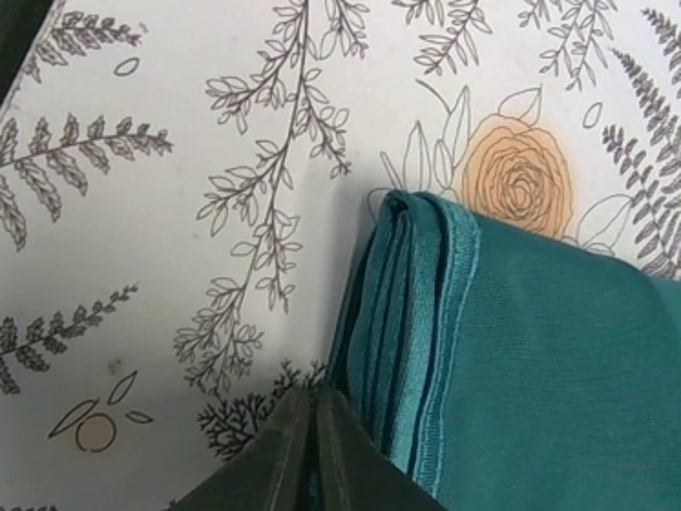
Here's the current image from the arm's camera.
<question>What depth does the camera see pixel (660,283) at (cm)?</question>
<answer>19.9 centimeters.</answer>
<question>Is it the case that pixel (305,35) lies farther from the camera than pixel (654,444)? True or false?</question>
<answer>false</answer>
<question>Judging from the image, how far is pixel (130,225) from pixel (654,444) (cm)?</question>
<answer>roughly 14.1 centimeters</answer>
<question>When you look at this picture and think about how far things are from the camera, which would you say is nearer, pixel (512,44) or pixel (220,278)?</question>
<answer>It's pixel (220,278).</answer>
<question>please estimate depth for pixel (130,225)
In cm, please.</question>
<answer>It's 13.4 centimeters away.</answer>
